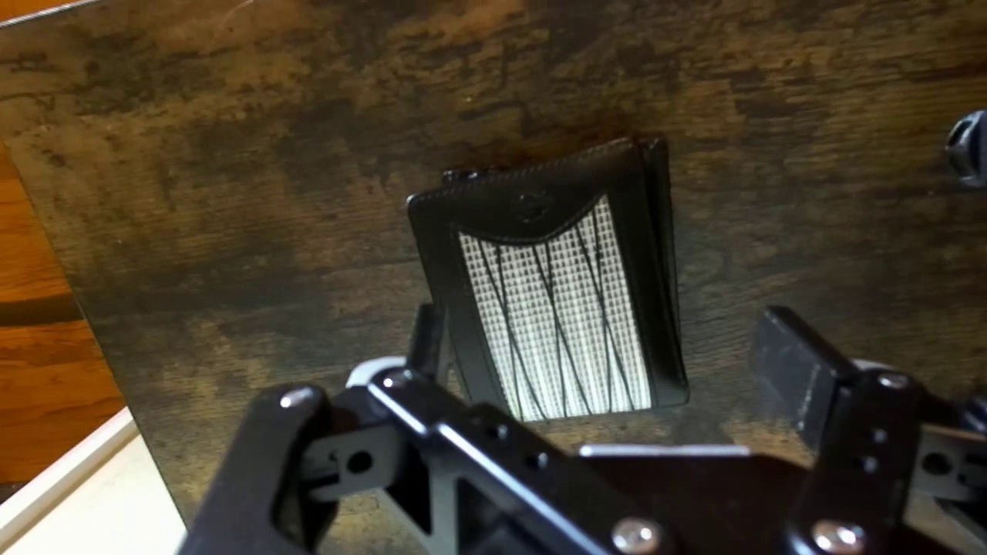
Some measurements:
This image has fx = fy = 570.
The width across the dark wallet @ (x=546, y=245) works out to 96 millimeters.
